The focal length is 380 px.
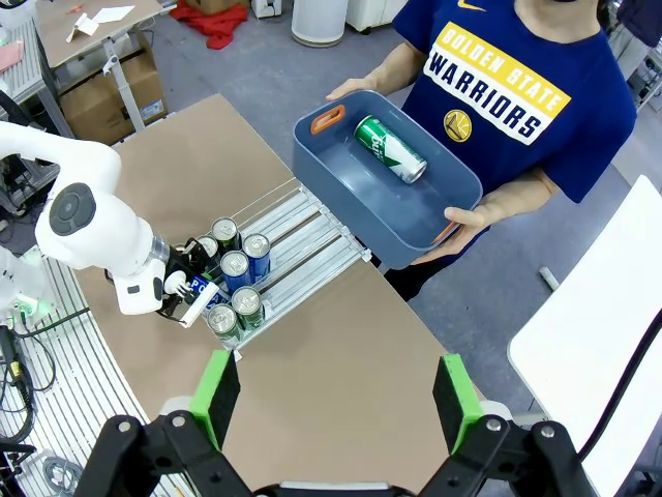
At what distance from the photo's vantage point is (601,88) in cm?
44.2

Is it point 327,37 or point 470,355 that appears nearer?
point 470,355

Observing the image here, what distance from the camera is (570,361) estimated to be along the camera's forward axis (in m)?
0.598

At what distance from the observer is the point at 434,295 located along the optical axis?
1742mm

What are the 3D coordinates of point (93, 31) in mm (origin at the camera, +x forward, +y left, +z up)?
(1443, 1174, 1177)

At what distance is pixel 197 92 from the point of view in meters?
2.360

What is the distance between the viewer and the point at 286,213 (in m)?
0.889

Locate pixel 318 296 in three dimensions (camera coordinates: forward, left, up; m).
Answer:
(0.803, 0.005, -0.080)

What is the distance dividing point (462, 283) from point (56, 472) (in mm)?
1791

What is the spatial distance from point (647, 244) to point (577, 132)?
1.462ft

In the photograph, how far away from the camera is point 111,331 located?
781 mm

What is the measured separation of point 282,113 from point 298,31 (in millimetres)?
850

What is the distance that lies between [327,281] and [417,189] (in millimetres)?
275

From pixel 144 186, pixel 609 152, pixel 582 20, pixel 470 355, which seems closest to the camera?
pixel 582 20

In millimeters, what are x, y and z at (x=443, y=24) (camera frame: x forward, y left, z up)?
(575, -226, 431)

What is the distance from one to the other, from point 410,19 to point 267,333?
0.725m

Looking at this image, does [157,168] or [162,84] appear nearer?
[157,168]

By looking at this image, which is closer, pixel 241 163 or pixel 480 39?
pixel 480 39

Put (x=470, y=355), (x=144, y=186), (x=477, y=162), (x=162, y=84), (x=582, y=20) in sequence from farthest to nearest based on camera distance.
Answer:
(x=162, y=84) → (x=470, y=355) → (x=144, y=186) → (x=477, y=162) → (x=582, y=20)

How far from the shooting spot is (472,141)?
670 mm

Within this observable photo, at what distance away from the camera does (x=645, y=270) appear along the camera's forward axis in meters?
0.658

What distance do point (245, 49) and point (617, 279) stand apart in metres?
2.790

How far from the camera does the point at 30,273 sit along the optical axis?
826mm
